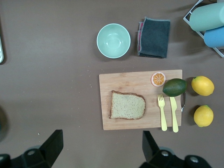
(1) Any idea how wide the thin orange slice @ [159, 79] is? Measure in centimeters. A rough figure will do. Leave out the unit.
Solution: 6
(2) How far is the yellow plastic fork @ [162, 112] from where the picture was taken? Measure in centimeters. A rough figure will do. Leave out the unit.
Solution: 55
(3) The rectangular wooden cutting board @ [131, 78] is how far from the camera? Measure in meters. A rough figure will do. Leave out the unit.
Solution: 0.54
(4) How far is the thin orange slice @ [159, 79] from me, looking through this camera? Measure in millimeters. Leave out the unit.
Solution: 533
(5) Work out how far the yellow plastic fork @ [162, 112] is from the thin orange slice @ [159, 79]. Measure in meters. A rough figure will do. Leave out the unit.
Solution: 0.14
